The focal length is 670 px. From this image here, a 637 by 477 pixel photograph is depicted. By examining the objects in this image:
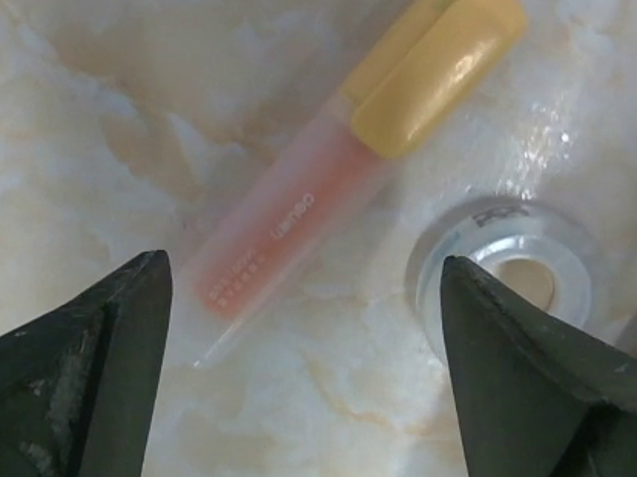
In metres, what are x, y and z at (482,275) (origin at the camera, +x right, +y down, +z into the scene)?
(0.031, 0.007, 0.129)

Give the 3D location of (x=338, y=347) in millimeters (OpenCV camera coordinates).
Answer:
(5, 30, 186)

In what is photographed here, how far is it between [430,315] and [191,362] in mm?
65

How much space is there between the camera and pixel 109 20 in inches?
5.88

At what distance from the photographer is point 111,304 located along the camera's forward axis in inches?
4.29

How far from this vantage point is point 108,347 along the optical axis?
0.342 ft

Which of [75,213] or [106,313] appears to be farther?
[75,213]

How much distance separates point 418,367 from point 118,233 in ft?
0.29

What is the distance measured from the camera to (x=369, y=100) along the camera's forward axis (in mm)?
145

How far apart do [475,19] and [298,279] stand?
79 mm

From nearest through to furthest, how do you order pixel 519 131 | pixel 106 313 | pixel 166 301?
1. pixel 106 313
2. pixel 166 301
3. pixel 519 131

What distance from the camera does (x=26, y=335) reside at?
0.10m

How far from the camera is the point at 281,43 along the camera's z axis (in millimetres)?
154

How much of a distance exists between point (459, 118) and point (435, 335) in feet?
0.20

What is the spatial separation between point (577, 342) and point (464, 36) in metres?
0.07

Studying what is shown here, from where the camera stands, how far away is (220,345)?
171 mm

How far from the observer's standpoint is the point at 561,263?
0.574ft

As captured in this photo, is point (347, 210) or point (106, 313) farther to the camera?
point (347, 210)

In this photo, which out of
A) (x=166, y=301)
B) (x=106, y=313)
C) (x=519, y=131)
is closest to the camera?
(x=106, y=313)

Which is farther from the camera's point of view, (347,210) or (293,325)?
(293,325)

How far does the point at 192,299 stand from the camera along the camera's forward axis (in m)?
0.16

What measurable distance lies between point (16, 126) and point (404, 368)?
0.12 m

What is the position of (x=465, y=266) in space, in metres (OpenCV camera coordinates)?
(0.030, 0.005, 0.136)
